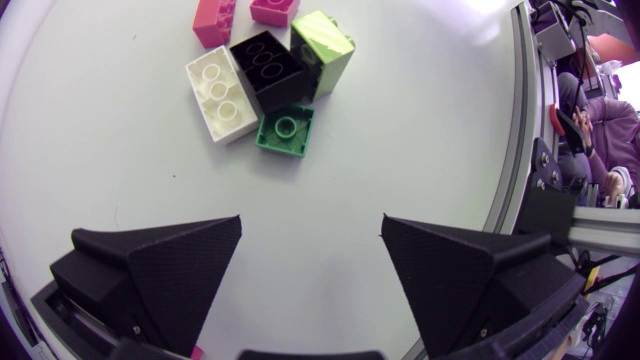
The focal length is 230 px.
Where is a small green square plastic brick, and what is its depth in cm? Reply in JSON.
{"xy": [285, 124], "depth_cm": 14.3}
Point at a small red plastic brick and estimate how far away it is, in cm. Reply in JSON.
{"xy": [272, 11], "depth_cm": 14.2}
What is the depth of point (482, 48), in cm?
18.4
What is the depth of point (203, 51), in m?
0.16
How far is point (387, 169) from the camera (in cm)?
16.5
